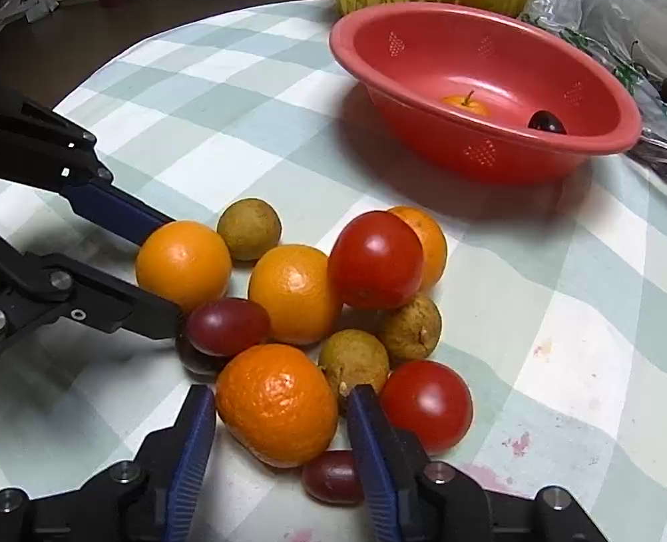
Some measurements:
From where the camera sits, does the point at (443, 165) lie nearer than the point at (241, 511)?
Nope
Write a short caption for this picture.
Robot grippers reaching into a fruit pile
Is distance camera to the rough mandarin at (278, 402) smaller than 20 centimetres?
Yep
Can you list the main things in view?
Oranges, tomatoes, grapes, small brownish-green fruits, a red colander, a checked tablecloth and black gripper jaws.
Who is nearer to the camera, the point at (516, 339) or the point at (220, 305)?
The point at (220, 305)
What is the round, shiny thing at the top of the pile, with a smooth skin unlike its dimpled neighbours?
A red tomato
camera to the point at (426, 279) distance pls
Answer in cm.
Approximately 15 centimetres
